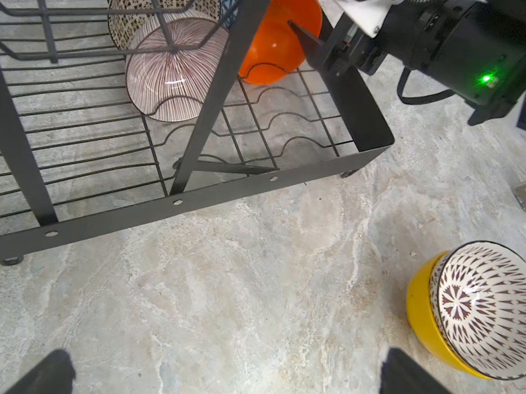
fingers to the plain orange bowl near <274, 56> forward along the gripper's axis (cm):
36.9
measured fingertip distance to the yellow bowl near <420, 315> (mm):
297
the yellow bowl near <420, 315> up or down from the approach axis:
down
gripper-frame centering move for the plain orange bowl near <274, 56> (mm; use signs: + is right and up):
65, 40
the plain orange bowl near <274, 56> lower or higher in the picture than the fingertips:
higher
